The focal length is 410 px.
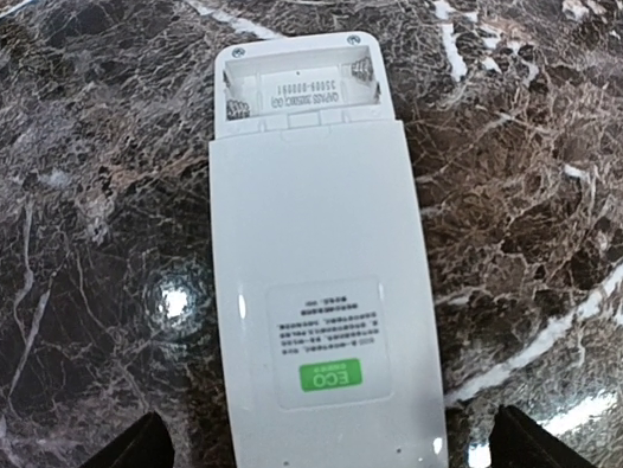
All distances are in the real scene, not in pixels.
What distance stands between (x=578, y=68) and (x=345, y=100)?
101 millimetres

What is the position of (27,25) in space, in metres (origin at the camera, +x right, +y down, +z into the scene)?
(-0.136, -0.097, 0.143)

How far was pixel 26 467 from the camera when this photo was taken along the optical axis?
10.7cm

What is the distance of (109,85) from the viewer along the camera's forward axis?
0.133 m

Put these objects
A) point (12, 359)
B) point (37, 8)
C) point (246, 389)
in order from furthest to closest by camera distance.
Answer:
point (37, 8)
point (12, 359)
point (246, 389)

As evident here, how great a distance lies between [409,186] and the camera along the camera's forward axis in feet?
0.341

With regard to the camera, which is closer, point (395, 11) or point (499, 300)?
point (499, 300)

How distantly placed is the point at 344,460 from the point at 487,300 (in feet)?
0.204

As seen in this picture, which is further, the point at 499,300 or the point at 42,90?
the point at 42,90

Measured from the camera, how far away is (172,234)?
12.1 centimetres

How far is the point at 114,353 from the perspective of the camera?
0.114 meters

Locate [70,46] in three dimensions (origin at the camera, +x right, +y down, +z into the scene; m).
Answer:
(-0.102, -0.077, 0.138)

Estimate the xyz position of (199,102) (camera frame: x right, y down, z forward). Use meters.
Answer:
(-0.038, -0.044, 0.129)

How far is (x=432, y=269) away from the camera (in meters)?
0.116

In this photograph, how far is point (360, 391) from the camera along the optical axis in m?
0.094

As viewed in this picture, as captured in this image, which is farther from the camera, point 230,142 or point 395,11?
point 395,11

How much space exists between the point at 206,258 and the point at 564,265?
0.372 feet

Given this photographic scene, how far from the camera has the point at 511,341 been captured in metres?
0.111

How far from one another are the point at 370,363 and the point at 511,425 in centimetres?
3.8

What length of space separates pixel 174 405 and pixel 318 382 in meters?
0.049

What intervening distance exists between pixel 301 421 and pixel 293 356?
1.7cm

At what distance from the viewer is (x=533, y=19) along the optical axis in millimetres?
132

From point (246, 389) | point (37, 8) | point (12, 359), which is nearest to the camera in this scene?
point (246, 389)
